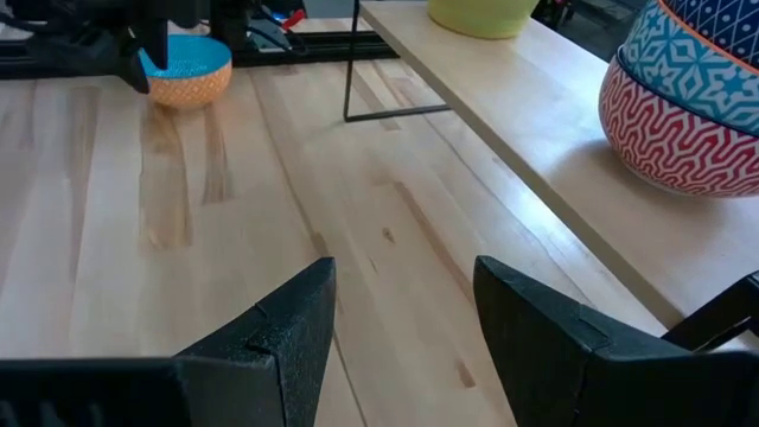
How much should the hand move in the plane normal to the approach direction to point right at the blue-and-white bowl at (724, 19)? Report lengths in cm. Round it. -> 14 right, then 8 up
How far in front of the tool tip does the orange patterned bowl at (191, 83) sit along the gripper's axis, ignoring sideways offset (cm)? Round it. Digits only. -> 36
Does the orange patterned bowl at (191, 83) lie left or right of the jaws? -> left
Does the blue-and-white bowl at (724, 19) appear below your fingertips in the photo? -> no
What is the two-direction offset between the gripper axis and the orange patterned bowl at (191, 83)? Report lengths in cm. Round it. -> 22 left, then 4 up
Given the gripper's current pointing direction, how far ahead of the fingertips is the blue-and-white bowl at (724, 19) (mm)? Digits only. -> 85
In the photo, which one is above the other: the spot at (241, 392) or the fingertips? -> the fingertips
